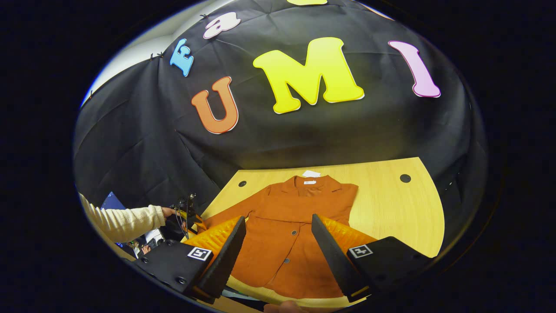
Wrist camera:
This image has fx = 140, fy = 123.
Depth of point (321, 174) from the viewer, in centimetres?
64.0
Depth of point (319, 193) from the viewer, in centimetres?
53.5
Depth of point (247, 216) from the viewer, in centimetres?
55.1
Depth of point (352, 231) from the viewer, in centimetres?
9.9
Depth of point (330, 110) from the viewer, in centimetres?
45.6
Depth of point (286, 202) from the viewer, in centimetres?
54.0
